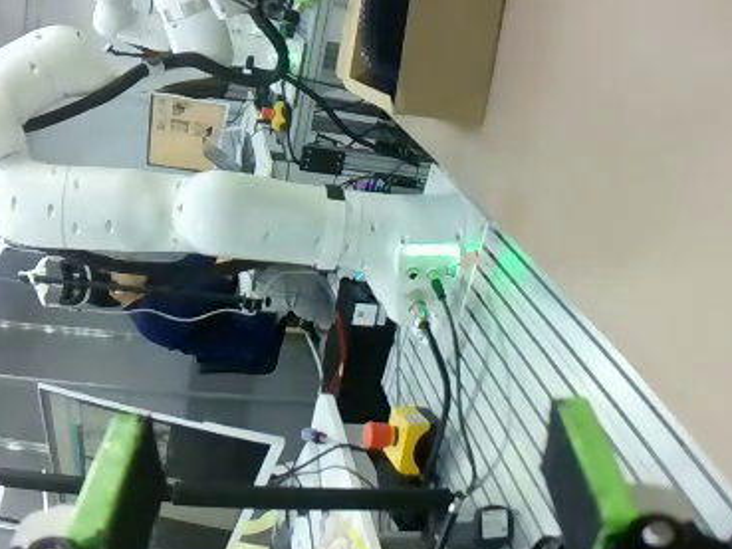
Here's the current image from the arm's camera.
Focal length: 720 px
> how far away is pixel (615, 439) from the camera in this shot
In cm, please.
60.3 cm
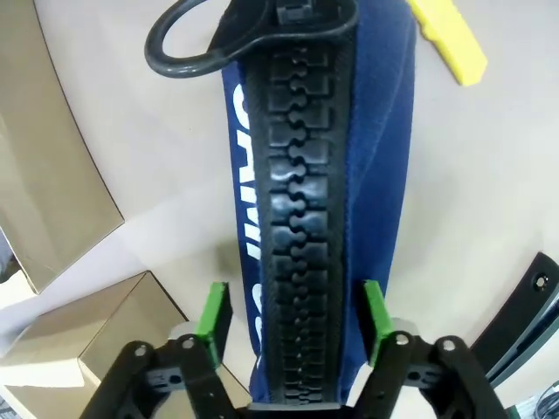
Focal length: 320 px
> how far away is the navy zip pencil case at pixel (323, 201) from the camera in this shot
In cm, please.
7.8 cm
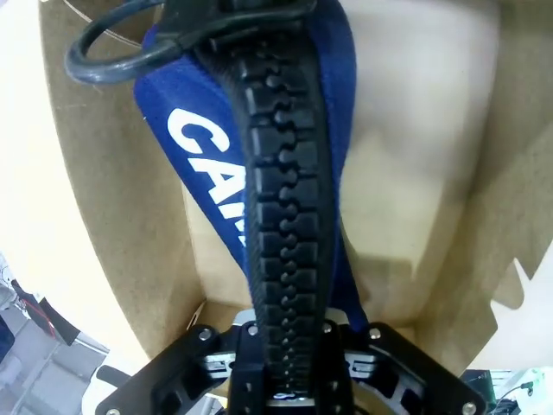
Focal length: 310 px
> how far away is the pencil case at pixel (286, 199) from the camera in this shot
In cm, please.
6.0 cm
